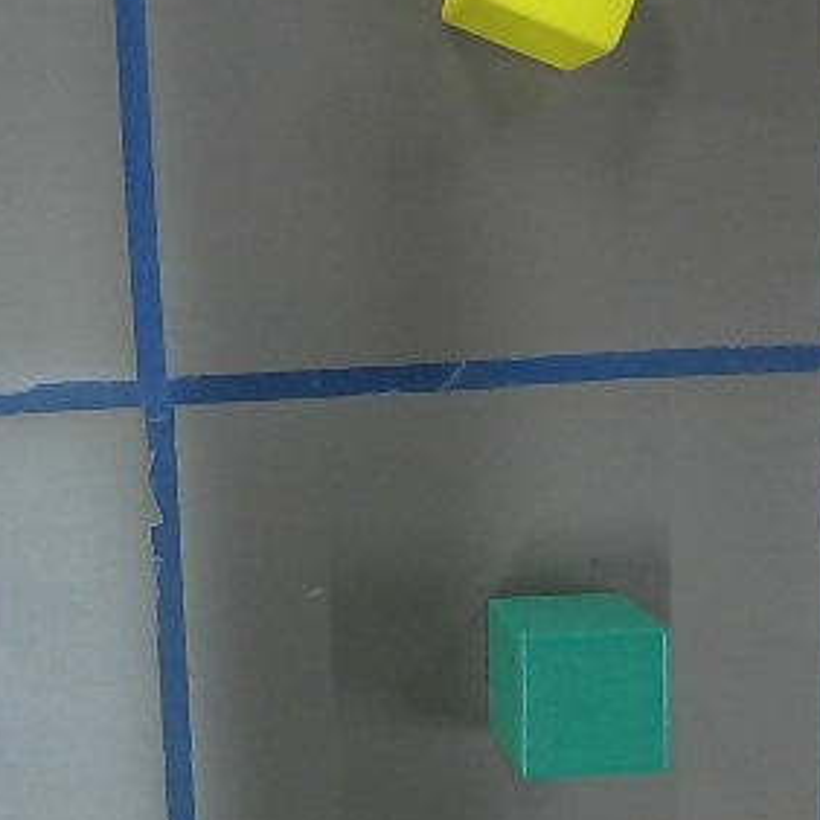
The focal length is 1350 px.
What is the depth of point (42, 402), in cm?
46.3
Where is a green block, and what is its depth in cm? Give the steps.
Pixel: (577, 661)
Endpoints: (580, 597), (580, 774)
Apparent span = 774 - 597 = 177 px
Actual span ~ 6.0 cm
Depth = focal length * actual span / apparent span = 1350 * 6.0 / 177 = 45.8 cm
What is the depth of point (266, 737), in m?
0.483
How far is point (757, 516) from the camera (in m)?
0.483
